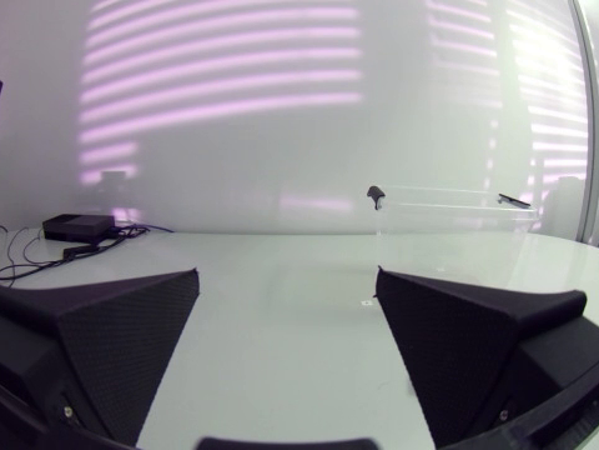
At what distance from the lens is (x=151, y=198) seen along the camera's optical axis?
0.770 meters

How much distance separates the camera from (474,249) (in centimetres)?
37.2

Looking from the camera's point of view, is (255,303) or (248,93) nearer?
(255,303)

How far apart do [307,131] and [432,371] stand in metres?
0.742

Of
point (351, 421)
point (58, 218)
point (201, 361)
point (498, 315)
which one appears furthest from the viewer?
point (58, 218)

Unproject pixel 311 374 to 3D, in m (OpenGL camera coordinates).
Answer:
(0.015, -0.175, -0.299)

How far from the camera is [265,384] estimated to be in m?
0.280

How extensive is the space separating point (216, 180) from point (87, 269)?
427 millimetres

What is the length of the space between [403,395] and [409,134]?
2.330 feet

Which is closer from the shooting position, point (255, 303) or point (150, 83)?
point (255, 303)

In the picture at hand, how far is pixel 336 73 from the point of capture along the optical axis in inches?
27.79

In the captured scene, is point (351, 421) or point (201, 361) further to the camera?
point (201, 361)

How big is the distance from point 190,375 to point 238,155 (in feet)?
1.980

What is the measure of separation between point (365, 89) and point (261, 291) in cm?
60.7

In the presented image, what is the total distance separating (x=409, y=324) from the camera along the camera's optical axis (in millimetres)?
81

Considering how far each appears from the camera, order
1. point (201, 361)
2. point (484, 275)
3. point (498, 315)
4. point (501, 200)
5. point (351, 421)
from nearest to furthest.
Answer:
point (498, 315) < point (351, 421) < point (201, 361) < point (484, 275) < point (501, 200)

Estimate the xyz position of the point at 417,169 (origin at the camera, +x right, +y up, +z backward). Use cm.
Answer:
(35.8, 16.2, -79.1)

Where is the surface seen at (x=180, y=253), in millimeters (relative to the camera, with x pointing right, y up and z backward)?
(-286, -71, -639)

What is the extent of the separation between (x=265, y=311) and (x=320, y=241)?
14.16 inches

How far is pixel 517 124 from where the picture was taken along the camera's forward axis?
0.765m

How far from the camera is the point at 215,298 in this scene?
456 millimetres

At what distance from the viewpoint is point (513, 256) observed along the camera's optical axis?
365 mm

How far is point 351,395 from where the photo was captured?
0.265m
